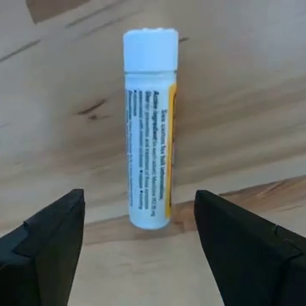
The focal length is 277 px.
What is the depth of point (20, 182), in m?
0.14
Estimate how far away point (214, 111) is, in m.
0.11
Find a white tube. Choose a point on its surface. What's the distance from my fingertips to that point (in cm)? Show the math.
Where the fingertips would meet: at (145, 203), depth ~ 11.0 cm
White tube: at (149, 127), depth ~ 9.7 cm
Ahead = object depth - fingertip depth = 9.7 - 11.0 = -1.3 cm
Right of the fingertips ~ 0.0 cm
Down from the fingertips ~ -2.9 cm
Distance = sqrt(ahead**2 + right**2 + down**2) = sqrt((-1.3)**2 + 0.0**2 + (-2.9)**2) = 3.2 cm
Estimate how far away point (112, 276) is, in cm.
14.7
